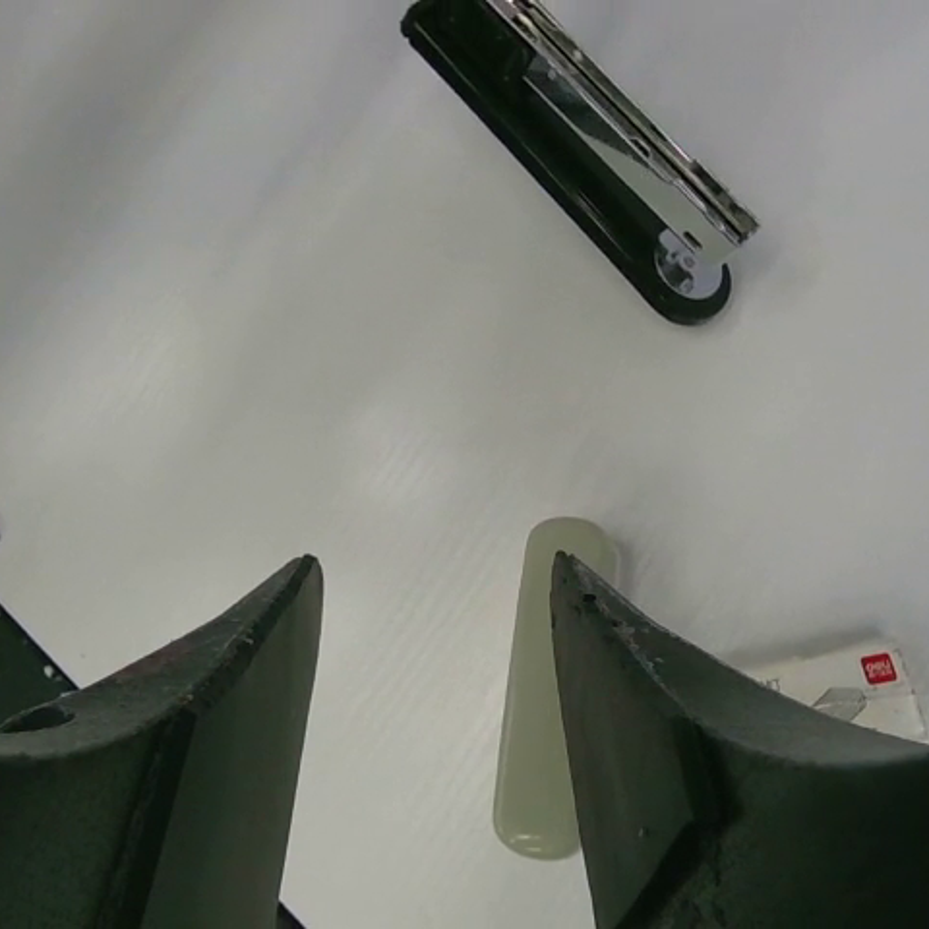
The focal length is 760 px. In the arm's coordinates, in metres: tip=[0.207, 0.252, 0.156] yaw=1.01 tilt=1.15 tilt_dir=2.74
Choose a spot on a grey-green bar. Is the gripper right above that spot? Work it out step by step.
Grey-green bar: pixel (542, 717)
Spot straight below the gripper: (566, 618)
Gap right in the picture ≈ 0.000 m
Gap up in the picture ≈ -0.033 m
Picture right, in the arm's axes = (cos(yaw), sin(yaw)) = (cos(1.01), sin(1.01)) = (0.532, 0.847)
Picture up, in the arm's axes = (-sin(yaw), cos(yaw)) = (-0.847, 0.532)
Move = gap right · picture right + gap up · picture up = 0.000 · (0.532, 0.847) + (-0.033) · (-0.847, 0.532) = (0.028, -0.018) m
Target = tip + move = (0.207, 0.252) + (0.028, -0.018) = (0.235, 0.234) m
Length of the move = √(0.028² + (-0.018)²) = 0.033 m
Lined up (within 0.02 m)? 0.033 ≥ 0.02, so no
